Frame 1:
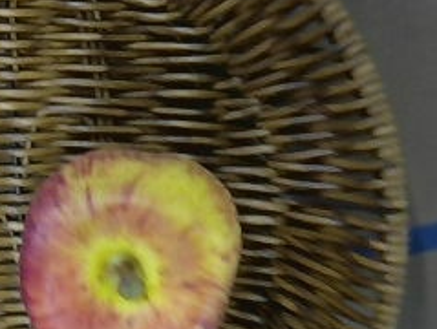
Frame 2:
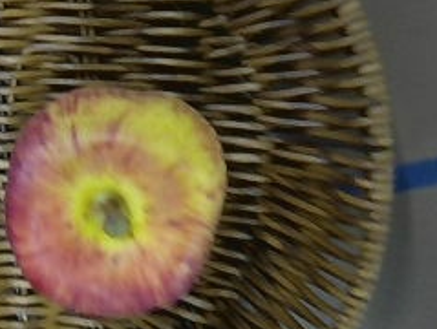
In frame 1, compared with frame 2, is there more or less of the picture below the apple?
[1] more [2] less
[2] less
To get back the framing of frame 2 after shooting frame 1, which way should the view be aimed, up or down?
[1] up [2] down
[2] down
